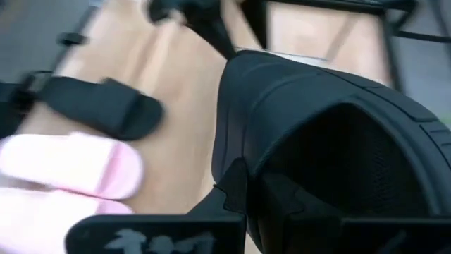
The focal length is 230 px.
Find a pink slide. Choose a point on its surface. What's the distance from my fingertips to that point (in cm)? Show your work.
Where the fingertips would meet: pixel (248, 167), depth ≈ 10.9 cm
Pink slide: pixel (80, 162), depth ≈ 35.6 cm
Ahead = object depth - fingertip depth = 35.6 - 10.9 = 24.7 cm
Right of the fingertips ≈ -23.9 cm
Down from the fingertips ≈ 3.5 cm
Straight-line distance = sqrt(ahead^2 + right^2 + down^2) = sqrt(24.7^2 + (-23.9)^2 + 3.5^2) = 34.5 cm
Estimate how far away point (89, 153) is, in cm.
36.4
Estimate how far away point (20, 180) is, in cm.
37.8
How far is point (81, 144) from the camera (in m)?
0.37
